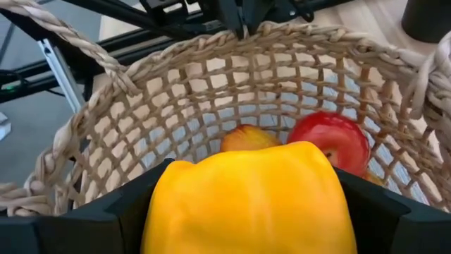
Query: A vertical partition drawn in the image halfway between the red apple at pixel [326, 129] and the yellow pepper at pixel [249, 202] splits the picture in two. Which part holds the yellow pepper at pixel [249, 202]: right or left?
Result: left
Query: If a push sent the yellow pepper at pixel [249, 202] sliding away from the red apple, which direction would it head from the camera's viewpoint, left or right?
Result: left
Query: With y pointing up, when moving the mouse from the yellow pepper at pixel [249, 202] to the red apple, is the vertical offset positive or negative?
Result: positive
